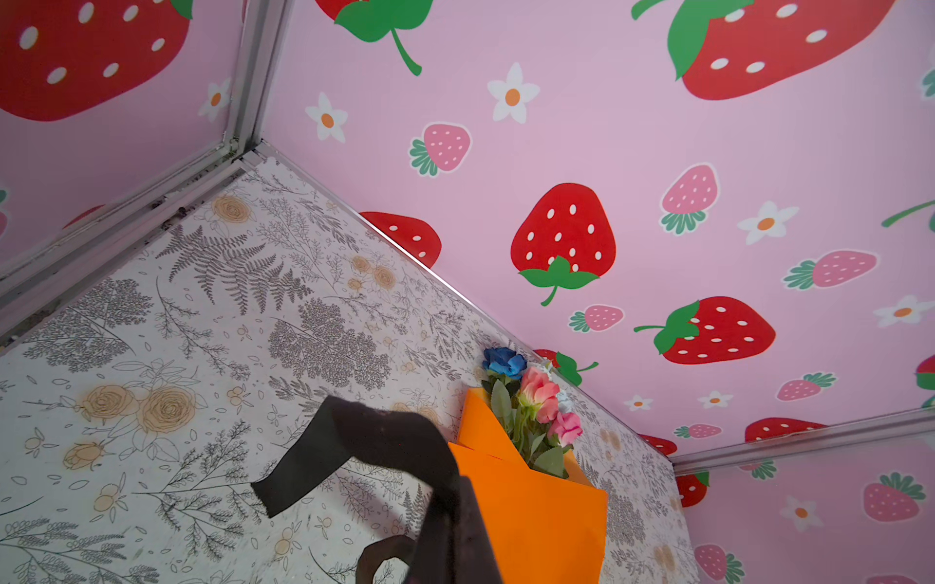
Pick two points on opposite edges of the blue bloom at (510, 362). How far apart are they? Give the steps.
Actual size ≈ 7.4 cm
Opposite edges: (484, 354), (525, 368)
Size in the image = √((525 - 484)² + (368 - 354)²) = 43 px
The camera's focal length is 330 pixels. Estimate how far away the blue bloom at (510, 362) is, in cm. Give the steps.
Depth = focal length × actual size / size in the image = 330 × 7.4 / 43 = 56.8 cm
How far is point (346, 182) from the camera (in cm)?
54.5
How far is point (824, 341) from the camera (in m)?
0.56
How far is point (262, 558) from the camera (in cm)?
29.3
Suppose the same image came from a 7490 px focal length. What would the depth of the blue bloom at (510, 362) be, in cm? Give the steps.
Depth = focal length × actual size / size in the image = 7490 × 7.4 / 43 = 1289.0 cm
